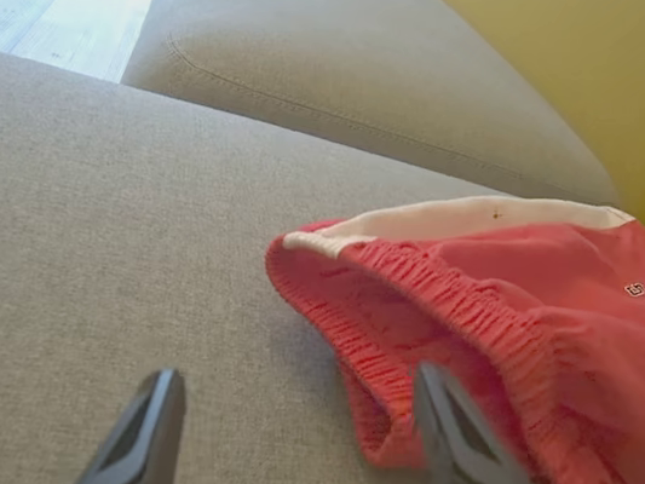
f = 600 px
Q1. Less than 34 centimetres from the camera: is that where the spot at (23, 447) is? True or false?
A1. True.

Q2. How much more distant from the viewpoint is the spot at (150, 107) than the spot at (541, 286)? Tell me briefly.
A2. 12.1 centimetres behind.

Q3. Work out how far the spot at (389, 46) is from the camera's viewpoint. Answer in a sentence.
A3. I'd say 70.5 centimetres.

